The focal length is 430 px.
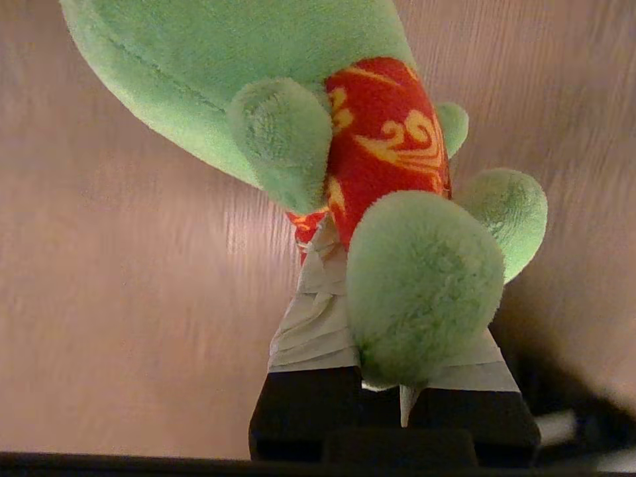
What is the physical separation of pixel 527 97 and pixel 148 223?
43.9cm

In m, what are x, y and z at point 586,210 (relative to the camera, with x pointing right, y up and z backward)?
(0.379, 0.040, -0.595)

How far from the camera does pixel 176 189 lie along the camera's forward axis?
0.45m

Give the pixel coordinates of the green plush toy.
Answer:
(318, 132)

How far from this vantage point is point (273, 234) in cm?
50.3

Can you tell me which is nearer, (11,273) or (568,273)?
(11,273)

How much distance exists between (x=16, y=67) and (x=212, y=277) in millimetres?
272

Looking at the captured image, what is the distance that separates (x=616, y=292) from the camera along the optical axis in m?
0.70

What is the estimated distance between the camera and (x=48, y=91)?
374 mm

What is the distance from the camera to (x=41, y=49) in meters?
0.36

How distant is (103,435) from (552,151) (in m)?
0.74

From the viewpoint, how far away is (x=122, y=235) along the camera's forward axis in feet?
1.52

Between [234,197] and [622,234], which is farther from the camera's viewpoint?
[622,234]

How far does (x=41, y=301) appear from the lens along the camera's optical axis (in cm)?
48.7

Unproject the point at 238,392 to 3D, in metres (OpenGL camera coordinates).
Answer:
(-0.116, -0.225, -0.631)

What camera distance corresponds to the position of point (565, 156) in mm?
536

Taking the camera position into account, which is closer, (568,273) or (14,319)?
(14,319)

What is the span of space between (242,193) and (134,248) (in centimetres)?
13.2
